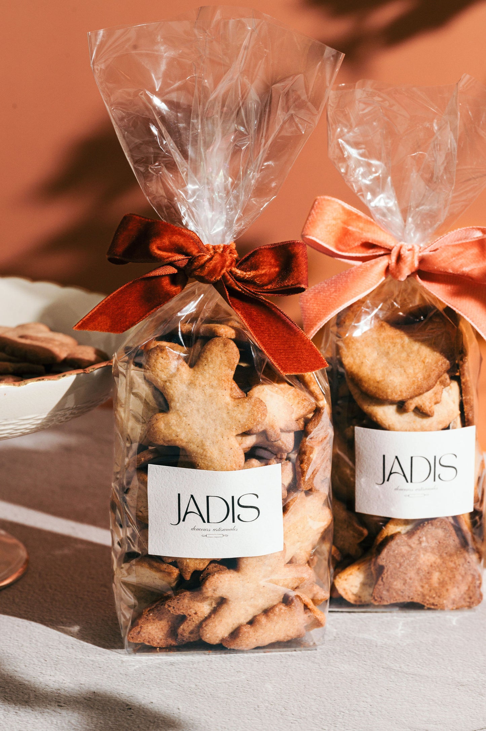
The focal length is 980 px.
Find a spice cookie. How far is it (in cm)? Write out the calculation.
Position in the image: (201, 405)
Edges: (165, 346), (228, 469)
Apparent size = √((228 − 165)² + (469 − 346)²) = 138 px
Actual size ≈ 6.0 cm
Depth = focal length × actual size ÷ apparent size = 980 × 6.0 ÷ 138 = 42.6 cm
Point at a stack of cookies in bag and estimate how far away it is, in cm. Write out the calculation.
Position in the image: (228, 437)
Edges: (222, 320), (234, 648)
Apparent size = √((234 − 222)² + (648 − 320)²) = 328 px
Actual size ≈ 14.6 cm
Depth = focal length × actual size ÷ apparent size = 980 × 14.6 ÷ 328 = 43.6 cm
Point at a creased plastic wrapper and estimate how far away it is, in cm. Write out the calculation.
Position in the image: (199, 354)
Edges: (208, 11), (221, 648)
Apparent size = √((221 − 208)² + (648 − 11)²) = 637 px
Actual size ≈ 28.7 cm
Depth = focal length × actual size ÷ apparent size = 980 × 28.7 ÷ 637 = 44.2 cm
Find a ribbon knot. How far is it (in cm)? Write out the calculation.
Position in the image: (214, 272)
Edges: (109, 259), (322, 356)
Apparent size = √((322 − 109)² + (356 − 259)²) = 234 px
Actual size ≈ 10.6 cm
Depth = focal length × actual size ÷ apparent size = 980 × 10.6 ÷ 234 = 44.4 cm
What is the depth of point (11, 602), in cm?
49.2
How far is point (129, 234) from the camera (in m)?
0.453
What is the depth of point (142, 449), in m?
0.439
